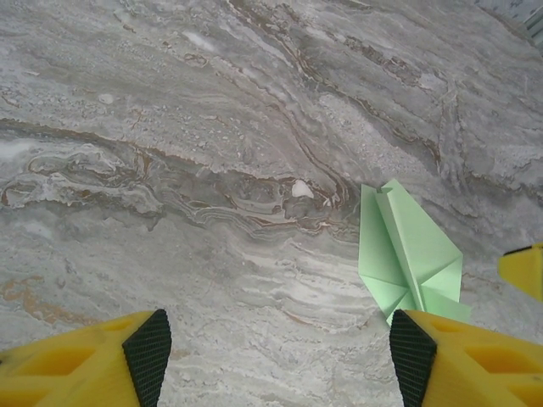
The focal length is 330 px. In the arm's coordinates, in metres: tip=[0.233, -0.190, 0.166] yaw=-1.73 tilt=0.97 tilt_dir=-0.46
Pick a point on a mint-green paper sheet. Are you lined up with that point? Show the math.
Mint-green paper sheet: at (410, 263)
Spot straight below the gripper: (190, 351)
Offset right in the image ≈ 0.196 m
Offset up in the image ≈ 0.080 m
Image right, in the arm's axes = (cos(yaw), sin(yaw)) = (cos(-1.73), sin(-1.73)) = (-0.159, -0.987)
Image up, in the arm's axes = (-sin(yaw), cos(yaw)) = (0.987, -0.159)
Move = offset right · image right + offset up · image up = 0.196 · (-0.159, -0.987) + 0.080 · (0.987, -0.159) = (0.048, -0.206) m
New position = tip + move = (0.233, -0.190) + (0.048, -0.206) = (0.281, -0.396) m
Length of the move = √(0.048² + (-0.206)²) = 0.212 m
Lined up (within 0.02 m)? 0.212 ≥ 0.02, so no
